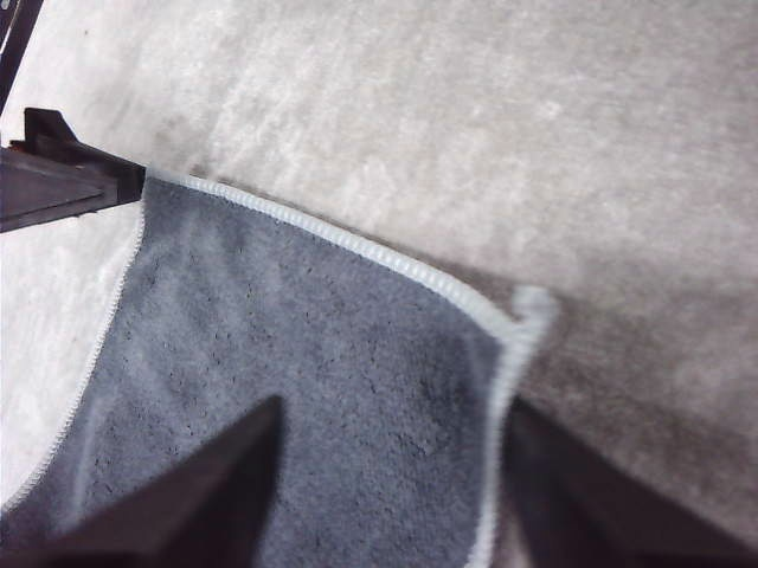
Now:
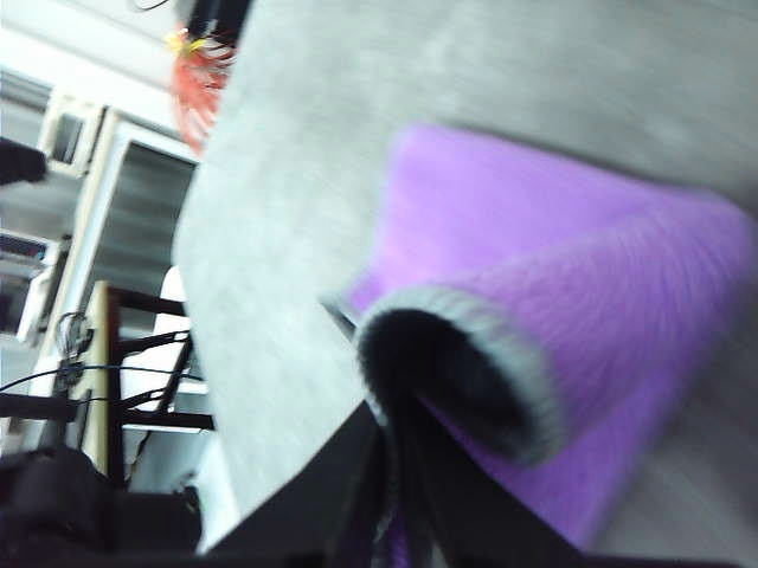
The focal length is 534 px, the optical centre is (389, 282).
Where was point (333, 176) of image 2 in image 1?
[30, 368]
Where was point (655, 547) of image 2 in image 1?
out of view
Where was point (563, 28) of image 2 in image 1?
[166, 299]
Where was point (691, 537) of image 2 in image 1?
out of view
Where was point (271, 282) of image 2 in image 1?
out of view
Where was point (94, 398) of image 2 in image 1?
out of view
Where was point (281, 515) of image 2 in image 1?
on the gripper
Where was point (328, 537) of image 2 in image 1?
on the gripper
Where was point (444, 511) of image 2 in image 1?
on the gripper
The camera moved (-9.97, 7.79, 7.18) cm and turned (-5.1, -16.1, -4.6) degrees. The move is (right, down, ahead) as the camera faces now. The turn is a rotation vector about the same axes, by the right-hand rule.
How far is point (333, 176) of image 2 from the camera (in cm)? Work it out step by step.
In image 1: (30, 368)
Lens distortion: small
Corrected for the turn = (30, 368) rotated by (5.1, 16.1, 4.6) degrees = (216, 292)
Shift in x = 216 - 333 = -117 px
Pixels from centre = 216 - 389 = -173 px
Depth = (focal length * move right - pixels from centre * move ahead) / shift = (534 * (-9.97) - (-173) * 7.18) / (-117) = (-5323.98 - (-1242.14)) / (-117) = -4081.84 / (-117) = 34.9 cm
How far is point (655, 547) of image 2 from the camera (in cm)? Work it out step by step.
In image 1: out of view, so can't triangulate
Depth ~ 14.0 cm
